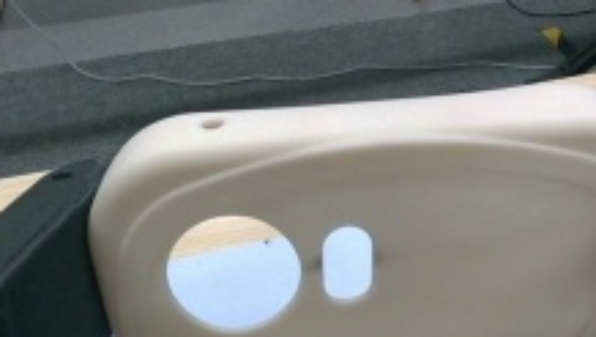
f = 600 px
> Could you tell me how far apart the point at <542, 160> and the point at <94, 12> really are in cm?
179.1 centimetres.
> The point at <94, 12> is how far from the camera in cm?
170.1 centimetres.
> how far away is the point at <274, 330> from the camera in this shot
Measure in cm.
8.9 centimetres.
> I need to know: is the point at <542, 160> over 10 centimetres from the camera?
No.
> Is the point at <507, 168> nearer than 5 centimetres to the camera or not?
No.
> quick q: the point at <86, 130> farther from cam than the point at <165, 195>?
Yes.
